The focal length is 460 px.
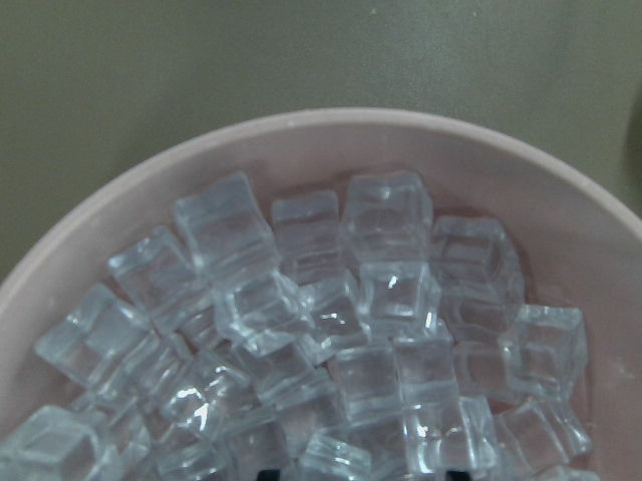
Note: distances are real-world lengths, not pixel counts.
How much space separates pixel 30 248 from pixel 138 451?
0.112 m

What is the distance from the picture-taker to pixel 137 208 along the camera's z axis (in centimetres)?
11.8

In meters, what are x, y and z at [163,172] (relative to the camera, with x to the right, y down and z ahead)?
(-0.038, -0.016, 0.110)

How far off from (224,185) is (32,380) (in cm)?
7.4

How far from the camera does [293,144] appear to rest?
0.119 m

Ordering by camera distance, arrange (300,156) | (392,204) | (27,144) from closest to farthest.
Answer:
(300,156), (392,204), (27,144)

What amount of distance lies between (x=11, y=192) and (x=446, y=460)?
0.207 m

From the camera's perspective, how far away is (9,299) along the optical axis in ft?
0.347

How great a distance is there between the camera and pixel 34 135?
0.204m

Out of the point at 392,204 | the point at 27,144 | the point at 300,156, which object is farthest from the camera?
the point at 27,144

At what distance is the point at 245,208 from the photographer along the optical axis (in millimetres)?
132

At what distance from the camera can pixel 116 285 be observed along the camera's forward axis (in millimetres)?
135

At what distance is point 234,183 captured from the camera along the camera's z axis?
5.03 inches

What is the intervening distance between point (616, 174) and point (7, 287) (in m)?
0.241

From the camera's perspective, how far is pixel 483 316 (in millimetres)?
156

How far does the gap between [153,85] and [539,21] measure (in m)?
0.180

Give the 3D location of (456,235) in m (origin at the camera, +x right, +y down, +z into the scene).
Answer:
(0.044, -0.001, 0.151)

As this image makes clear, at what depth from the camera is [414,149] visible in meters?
0.123

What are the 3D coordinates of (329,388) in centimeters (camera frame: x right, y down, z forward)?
(0.2, 4.9, 15.3)

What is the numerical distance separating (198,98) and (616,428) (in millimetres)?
204

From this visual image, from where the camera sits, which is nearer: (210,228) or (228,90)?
(210,228)

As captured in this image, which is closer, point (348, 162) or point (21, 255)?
point (348, 162)

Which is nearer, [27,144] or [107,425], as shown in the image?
[107,425]
